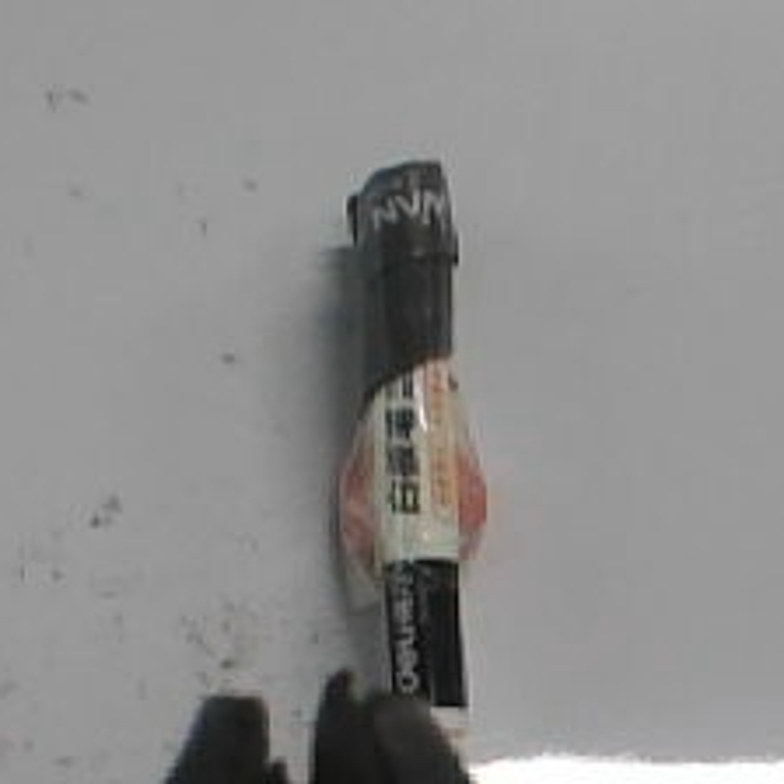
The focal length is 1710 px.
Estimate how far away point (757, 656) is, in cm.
34.5
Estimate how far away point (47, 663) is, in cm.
34.5
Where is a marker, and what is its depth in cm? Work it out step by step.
Position in the image: (414, 502)
Endpoints: (351, 449), (470, 449)
Size in pixels = 470 - 351 = 119 px
Physical size: about 2.3 cm
Distance = focal length * physical size / size in pixels = 1710 * 2.3 / 119 = 33.1 cm
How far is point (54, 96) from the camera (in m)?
0.376
